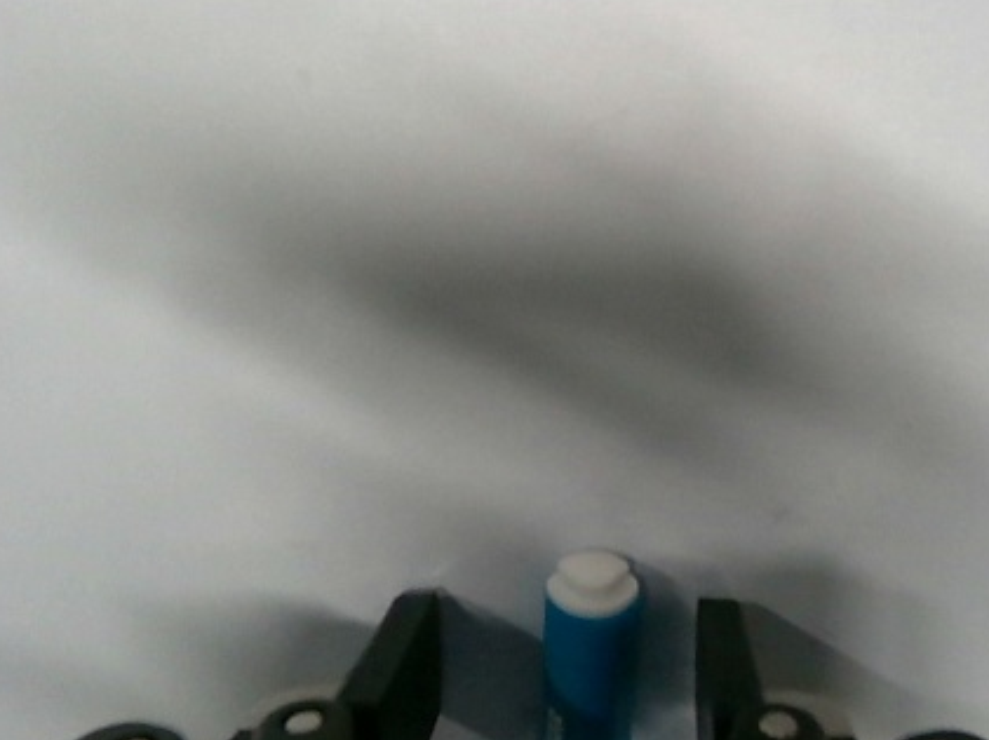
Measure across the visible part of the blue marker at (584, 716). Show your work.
Physical size ≈ 1.5 cm
Edge pixels: (544, 714), (631, 719)
Apparent size = √((631 - 544)² + (719 - 714)²) = 87 px
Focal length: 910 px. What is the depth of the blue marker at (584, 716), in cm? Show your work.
Depth = focal length · physical size / apparent size = 910 · 1.5 / 87 = 15.7 cm
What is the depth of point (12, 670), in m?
0.163
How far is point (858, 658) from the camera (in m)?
0.161
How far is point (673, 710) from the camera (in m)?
0.163
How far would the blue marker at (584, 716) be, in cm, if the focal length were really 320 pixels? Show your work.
Depth = focal length · physical size / apparent size = 320 · 1.5 / 87 = 5.5 cm
